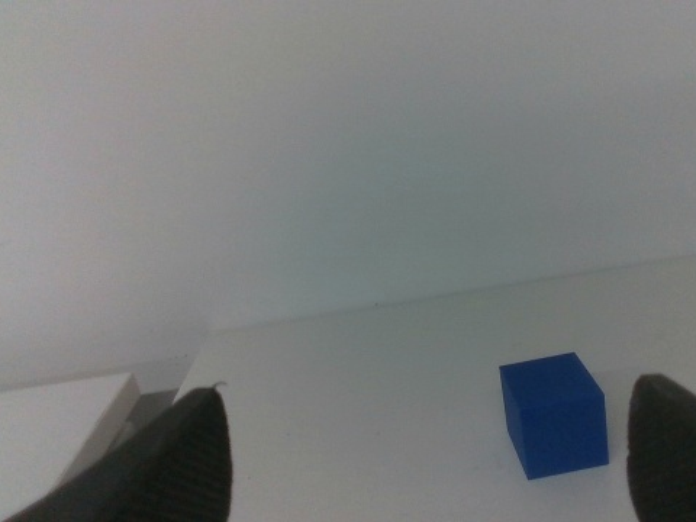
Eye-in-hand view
The separation between the fingertips and the blue cube measures 0.276 m.
